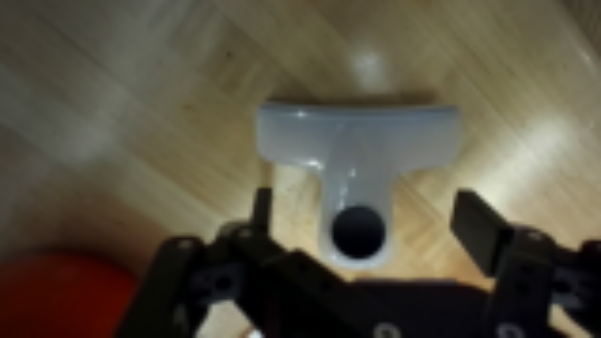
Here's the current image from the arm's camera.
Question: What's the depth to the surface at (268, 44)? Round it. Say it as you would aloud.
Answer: Six inches

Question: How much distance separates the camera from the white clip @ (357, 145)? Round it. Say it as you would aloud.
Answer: Six inches

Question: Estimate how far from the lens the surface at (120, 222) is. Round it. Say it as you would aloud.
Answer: Seven inches

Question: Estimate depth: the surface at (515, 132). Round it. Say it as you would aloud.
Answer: Seven inches

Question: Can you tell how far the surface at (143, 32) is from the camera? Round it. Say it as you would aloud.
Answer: Six inches

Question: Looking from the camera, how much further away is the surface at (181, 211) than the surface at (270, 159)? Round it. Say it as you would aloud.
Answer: One inch

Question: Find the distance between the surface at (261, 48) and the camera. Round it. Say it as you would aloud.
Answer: Six inches

